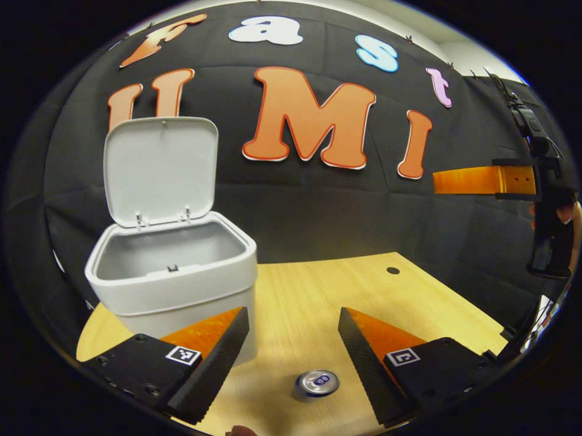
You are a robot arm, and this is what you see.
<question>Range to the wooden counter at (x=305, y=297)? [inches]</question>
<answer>Roughly 19.5 inches.</answer>
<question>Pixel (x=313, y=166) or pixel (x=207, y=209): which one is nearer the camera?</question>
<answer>Pixel (x=207, y=209).</answer>
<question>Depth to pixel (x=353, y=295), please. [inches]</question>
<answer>Roughly 19.8 inches.</answer>
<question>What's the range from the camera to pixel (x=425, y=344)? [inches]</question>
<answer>Roughly 2.4 inches.</answer>
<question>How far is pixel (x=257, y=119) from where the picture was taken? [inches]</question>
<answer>Roughly 16.8 inches.</answer>
